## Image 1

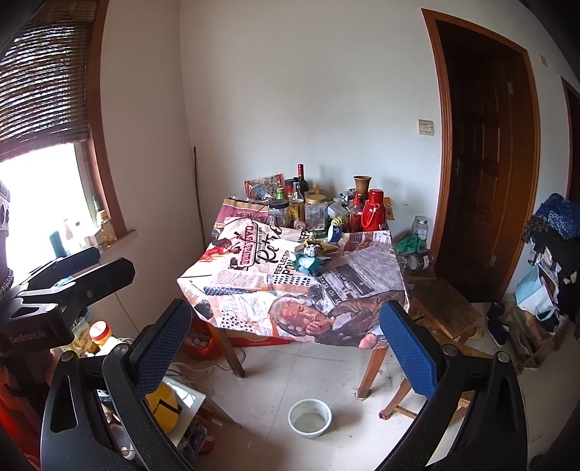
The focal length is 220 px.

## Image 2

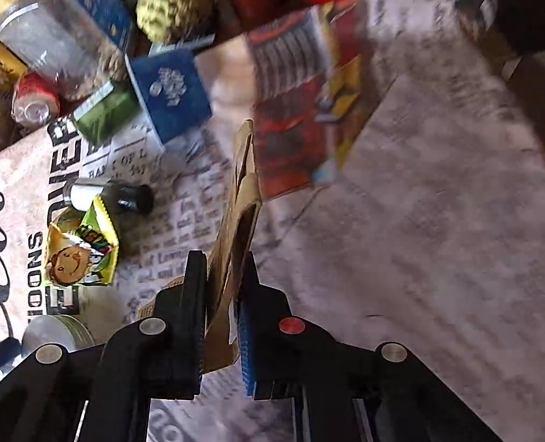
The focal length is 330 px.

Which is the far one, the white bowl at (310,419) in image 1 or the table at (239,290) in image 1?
the white bowl
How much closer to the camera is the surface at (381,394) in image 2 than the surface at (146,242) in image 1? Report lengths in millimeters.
978 millimeters
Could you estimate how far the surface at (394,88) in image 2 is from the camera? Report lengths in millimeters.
212 millimeters
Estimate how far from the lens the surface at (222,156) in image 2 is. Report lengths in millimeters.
227 millimeters
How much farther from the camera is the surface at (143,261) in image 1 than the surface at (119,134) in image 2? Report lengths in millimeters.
757 millimeters
